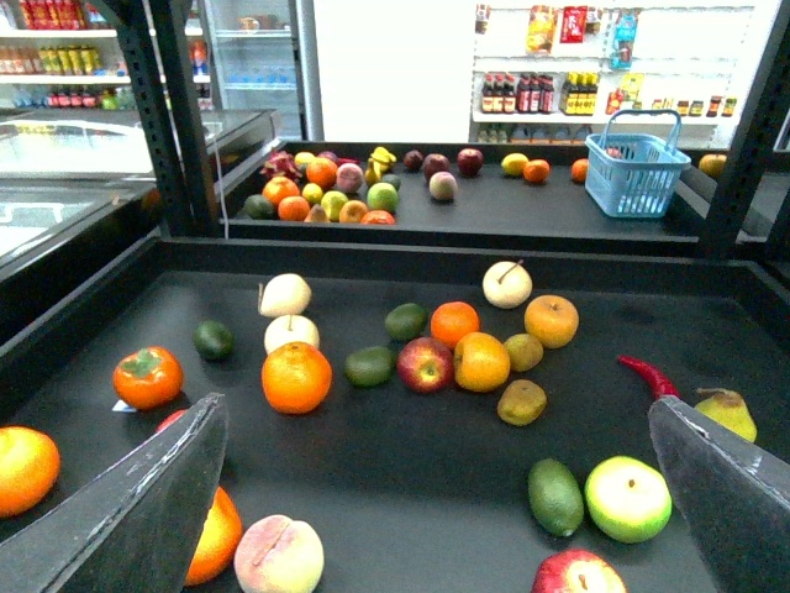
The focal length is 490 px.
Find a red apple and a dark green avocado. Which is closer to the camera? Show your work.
Red apple: pixel (426, 365), depth ≈ 70.3 cm
Dark green avocado: pixel (554, 496), depth ≈ 52.7 cm
Depths: 52.7 < 70.3
Answer: dark green avocado
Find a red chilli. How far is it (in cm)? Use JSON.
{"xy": [647, 376], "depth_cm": 72.9}
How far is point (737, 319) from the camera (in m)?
0.87
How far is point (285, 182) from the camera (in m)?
1.44
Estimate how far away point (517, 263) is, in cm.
92.9
